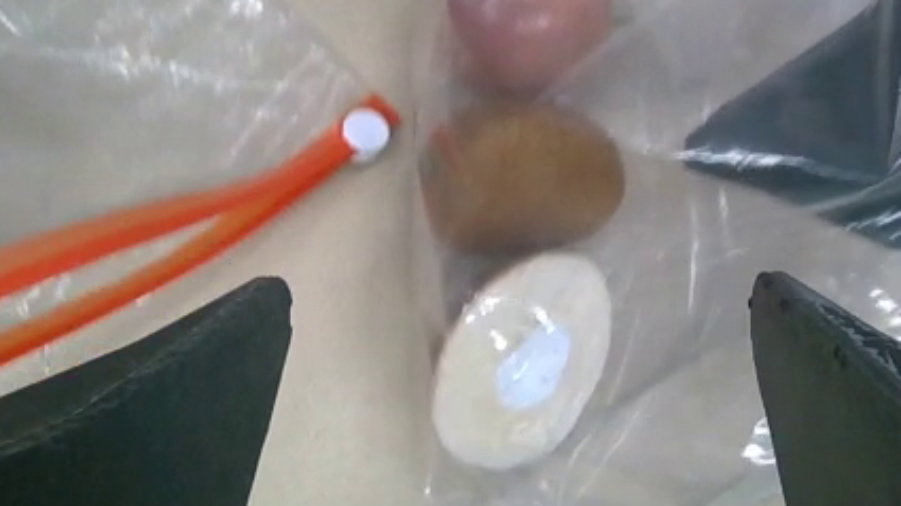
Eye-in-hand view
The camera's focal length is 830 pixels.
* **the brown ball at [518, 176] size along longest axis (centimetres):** 7
